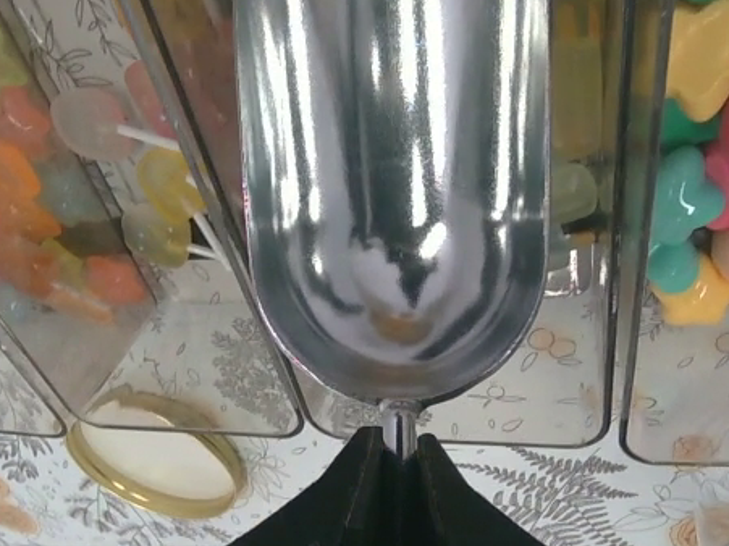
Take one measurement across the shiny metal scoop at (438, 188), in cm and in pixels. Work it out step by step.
Physical size ≈ 5.2 cm
Edges: (246, 188), (547, 188)
Size in the image = 547 - 246 = 301 px
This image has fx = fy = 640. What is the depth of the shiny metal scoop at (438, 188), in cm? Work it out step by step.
Depth = focal length * physical size / size in the image = 640 * 5.2 / 301 = 11.1 cm
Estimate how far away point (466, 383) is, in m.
0.121
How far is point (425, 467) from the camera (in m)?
0.114
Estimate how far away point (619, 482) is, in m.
0.260
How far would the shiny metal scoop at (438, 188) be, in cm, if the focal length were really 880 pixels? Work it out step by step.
Depth = focal length * physical size / size in the image = 880 * 5.2 / 301 = 15.2 cm
